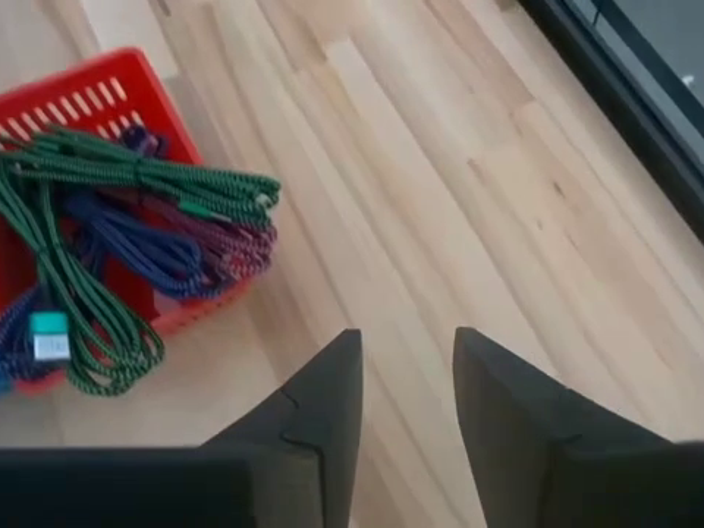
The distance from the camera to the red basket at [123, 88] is 0.27 m.
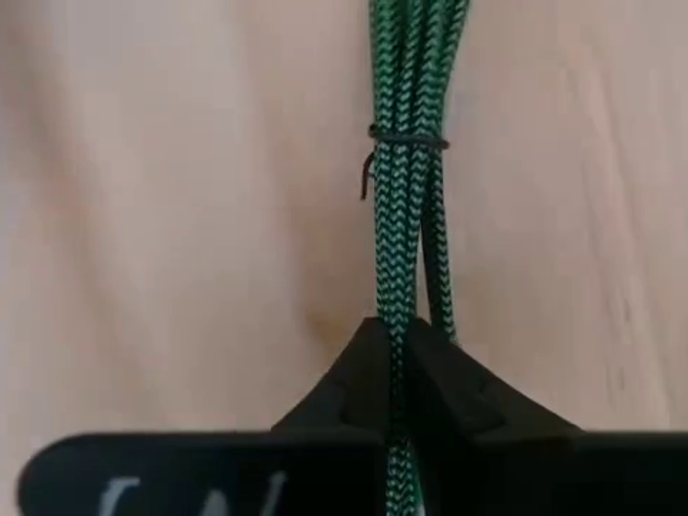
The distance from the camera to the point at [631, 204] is 0.13 m.
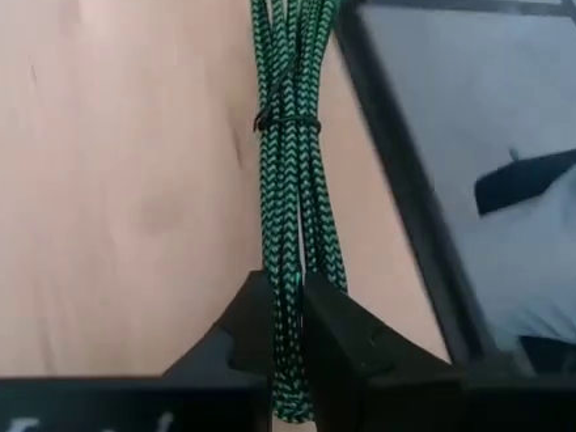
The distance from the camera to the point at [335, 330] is 0.07 m.
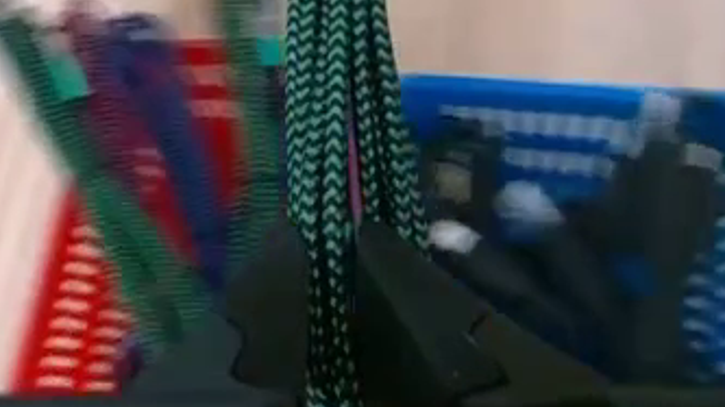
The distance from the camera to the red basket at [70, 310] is 0.26 m.
